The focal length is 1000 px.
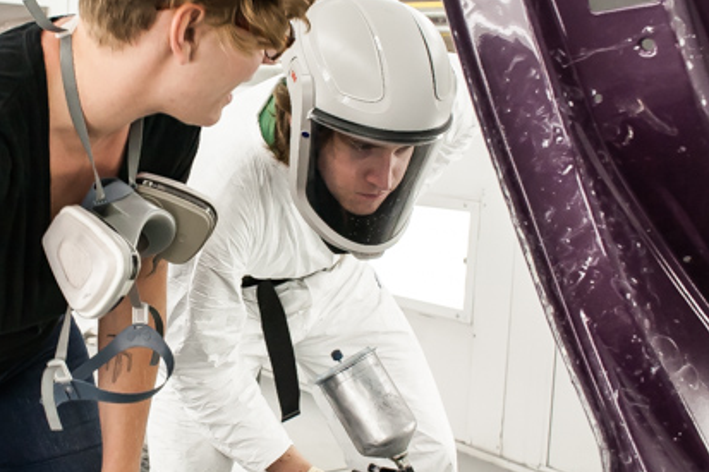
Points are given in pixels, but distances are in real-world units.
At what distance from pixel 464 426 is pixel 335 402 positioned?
2565 millimetres

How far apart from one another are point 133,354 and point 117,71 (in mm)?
534

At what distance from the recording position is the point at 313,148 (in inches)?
83.2

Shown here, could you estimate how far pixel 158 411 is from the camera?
7.60ft

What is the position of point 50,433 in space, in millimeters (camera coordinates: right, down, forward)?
(-499, 325, 1591)

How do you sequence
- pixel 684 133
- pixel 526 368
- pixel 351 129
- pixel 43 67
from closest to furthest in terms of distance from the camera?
pixel 684 133 → pixel 43 67 → pixel 351 129 → pixel 526 368

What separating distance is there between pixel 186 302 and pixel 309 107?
0.48m

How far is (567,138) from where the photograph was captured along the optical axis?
3.25 feet

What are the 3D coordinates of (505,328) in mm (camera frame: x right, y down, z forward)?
(615, 383, 4196)

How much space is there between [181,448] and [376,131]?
84 centimetres

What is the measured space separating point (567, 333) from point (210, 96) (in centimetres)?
57

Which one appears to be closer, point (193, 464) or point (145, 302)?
point (145, 302)

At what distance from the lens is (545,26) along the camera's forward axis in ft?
3.16

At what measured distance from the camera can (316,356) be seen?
99.1 inches

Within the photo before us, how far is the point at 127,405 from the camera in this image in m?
1.62

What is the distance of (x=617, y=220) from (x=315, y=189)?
1.16 meters

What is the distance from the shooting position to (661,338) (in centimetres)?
104

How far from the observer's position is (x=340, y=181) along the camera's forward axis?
2.16 m

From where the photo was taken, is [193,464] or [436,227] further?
[436,227]

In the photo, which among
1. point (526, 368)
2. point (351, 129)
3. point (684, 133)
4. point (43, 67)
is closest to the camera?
point (684, 133)

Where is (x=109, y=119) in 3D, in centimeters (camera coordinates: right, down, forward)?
(-35, -16, 139)

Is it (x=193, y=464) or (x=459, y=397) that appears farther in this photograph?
(x=459, y=397)

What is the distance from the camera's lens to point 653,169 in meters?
0.99
